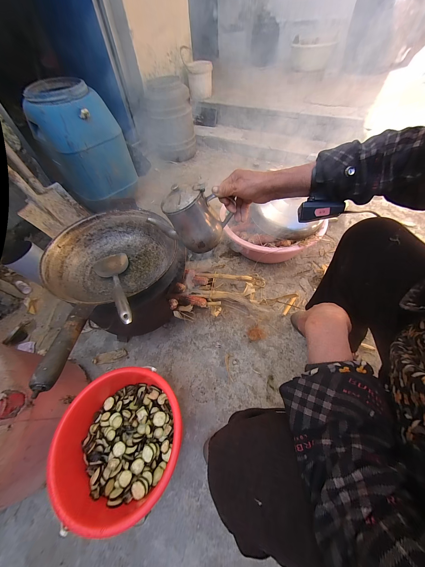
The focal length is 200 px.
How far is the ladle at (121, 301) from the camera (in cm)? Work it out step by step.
Edges: (98, 260), (131, 322)
Real size ≈ 17.3 cm
Size in pixels = √((131 - 98)² + (322 - 260)²) = 70 px
Distance from the camera = focal length × real size / size in pixels = 200 × 17.3 / 70 = 49.4 cm
